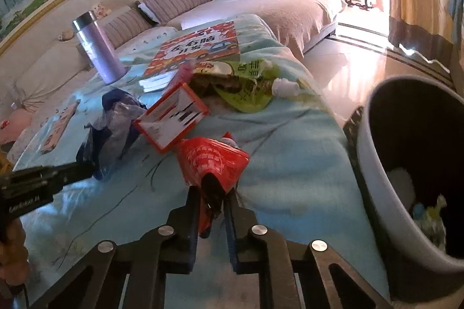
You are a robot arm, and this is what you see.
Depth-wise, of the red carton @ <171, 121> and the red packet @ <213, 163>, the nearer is the red packet.
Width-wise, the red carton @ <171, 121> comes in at 6 cm.
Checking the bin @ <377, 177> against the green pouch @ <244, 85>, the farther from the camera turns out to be the green pouch.
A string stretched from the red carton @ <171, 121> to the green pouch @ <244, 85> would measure 9 cm.
